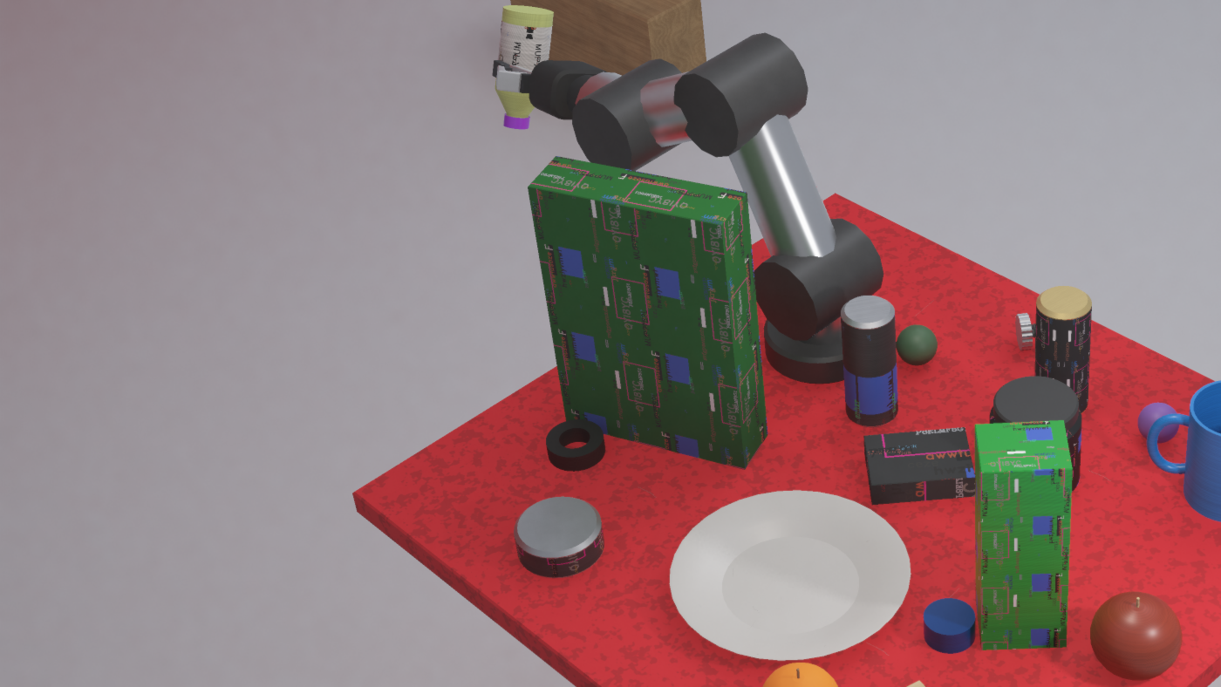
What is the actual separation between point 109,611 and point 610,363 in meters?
1.219

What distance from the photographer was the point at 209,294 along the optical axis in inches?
140.18

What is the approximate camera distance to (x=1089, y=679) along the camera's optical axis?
1.781m

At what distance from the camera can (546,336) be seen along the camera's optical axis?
11.013ft

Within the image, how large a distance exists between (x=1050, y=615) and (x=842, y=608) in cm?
19.2

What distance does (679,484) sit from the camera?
6.696ft

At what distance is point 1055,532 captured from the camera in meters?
1.728

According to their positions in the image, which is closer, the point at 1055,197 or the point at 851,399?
the point at 851,399

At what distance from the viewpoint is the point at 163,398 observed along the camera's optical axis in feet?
10.956

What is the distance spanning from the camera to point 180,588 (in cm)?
297.6

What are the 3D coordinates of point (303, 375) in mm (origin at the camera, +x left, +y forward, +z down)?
(501, 3347, 52)

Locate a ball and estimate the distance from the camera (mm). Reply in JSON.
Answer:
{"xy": [917, 344], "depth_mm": 2117}

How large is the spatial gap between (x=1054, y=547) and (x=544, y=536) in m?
0.489

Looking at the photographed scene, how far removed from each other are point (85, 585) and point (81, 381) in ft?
1.657

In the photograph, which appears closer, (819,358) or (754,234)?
(819,358)

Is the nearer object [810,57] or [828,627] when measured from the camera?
[828,627]

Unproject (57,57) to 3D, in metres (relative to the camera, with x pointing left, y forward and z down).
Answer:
(1.167, 4.316, -0.604)

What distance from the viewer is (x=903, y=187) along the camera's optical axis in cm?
358.0
